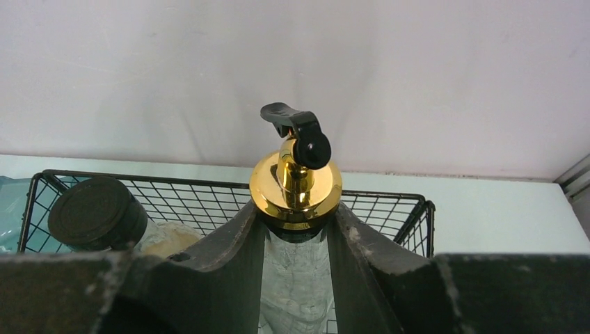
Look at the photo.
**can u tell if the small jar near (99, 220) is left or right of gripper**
left

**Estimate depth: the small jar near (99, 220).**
~0.118 metres

